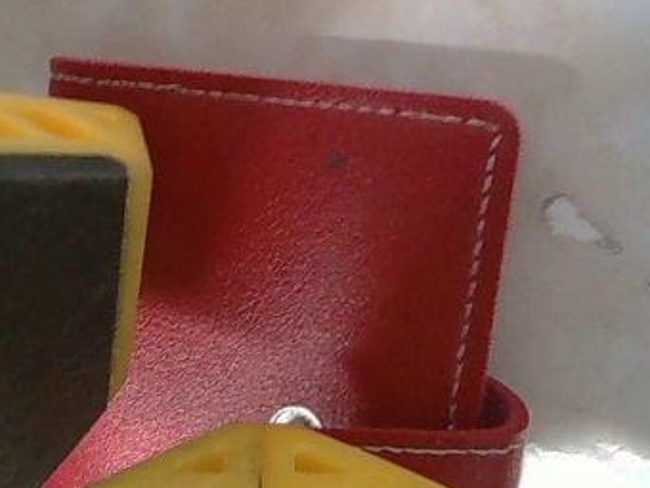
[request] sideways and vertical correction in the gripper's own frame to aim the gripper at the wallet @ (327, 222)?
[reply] right: 0.009 m, up: 0.021 m
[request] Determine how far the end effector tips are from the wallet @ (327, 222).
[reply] ~0.033 m
